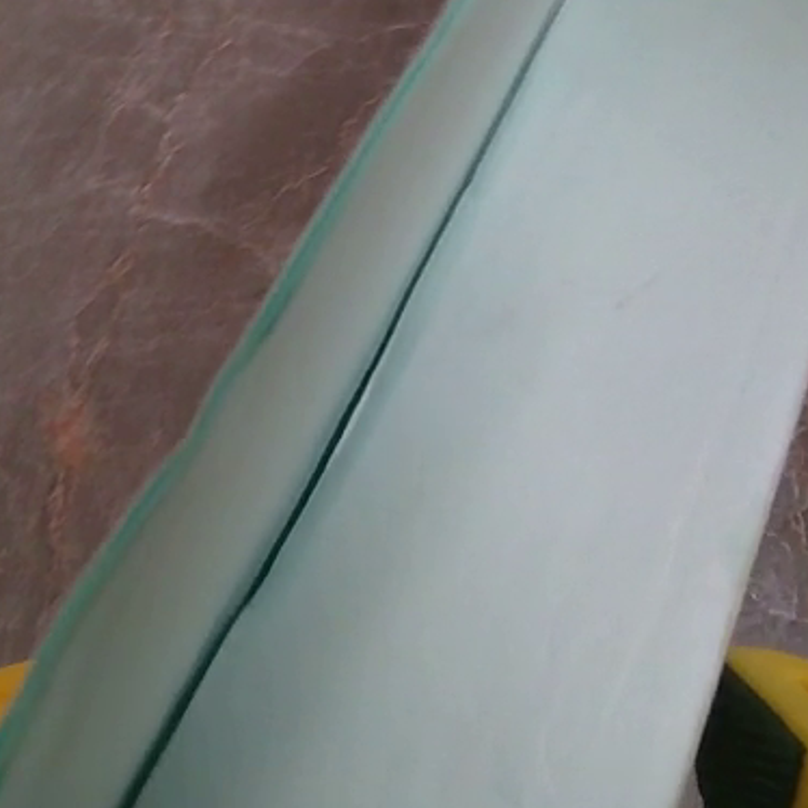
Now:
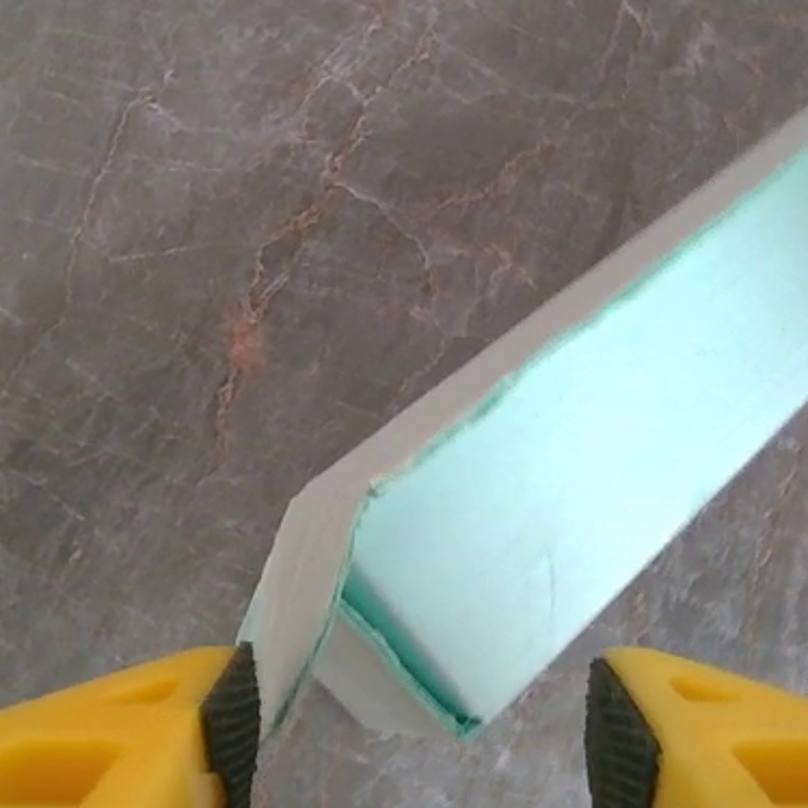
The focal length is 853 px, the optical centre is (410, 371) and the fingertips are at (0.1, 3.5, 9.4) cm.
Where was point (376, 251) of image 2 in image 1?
[208, 276]
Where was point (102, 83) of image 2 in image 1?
out of view
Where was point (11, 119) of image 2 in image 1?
out of view
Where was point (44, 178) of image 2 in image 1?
out of view
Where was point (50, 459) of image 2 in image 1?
out of view
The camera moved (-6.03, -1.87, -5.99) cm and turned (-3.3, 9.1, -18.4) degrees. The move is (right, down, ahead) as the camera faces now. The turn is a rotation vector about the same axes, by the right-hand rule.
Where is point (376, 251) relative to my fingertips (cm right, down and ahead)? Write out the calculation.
Match in image 1: (208, 276)
Lens distortion: small
With the camera's turn undone = (208, 276) rotated by (3.3, -9.1, 18.4) degrees = (109, 136)
Shift in x = 109 - 376 = -267 px
Pixels from centre = 109 - 410 = -301 px
Depth = (focal length * move right - pixels from centre * move ahead) / shift = (853 * (-6.03) - (-301) * (-5.99)) / (-267) = (-5143.59 - 1802.99) / (-267) = -6946.58 / (-267) = 26.0 cm
Right of the camera = (x - centre x) * depth / focal length = (376 - 410) * 26.0 / 853 = -1.0 cm
Down from the camera = (y - centre y) * depth / focal length = (251 - 371) * 26.0 / 853 = -3.7 cm
From the fingertips = (right, down, depth) - fingertips = (-1.0, -3.7, 26.0) - (0.1, 3.5, 9.4) = (-1.1, -7.2, 16.6) cm
Is that point where the fingertips would close? no
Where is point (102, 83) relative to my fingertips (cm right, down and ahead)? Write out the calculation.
Match in image 1: out of view, so can't triangulate
Estimated depth: about 26.2 cm
Right of the camera = (x - centre x) * depth / focal length = (102 - 410) * 26.2 / 853 = -9.5 cm
Down from the camera = (y - centre y) * depth / focal length = (83 - 371) * 26.2 / 853 = -8.8 cm
From the fingertips = (right, down, depth) - fingertips = (-9.5, -8.8, 26.2) - (0.1, 3.5, 9.4) = (-9.6, -12.3, 16.8) cm
Is that point where the fingertips would close? no
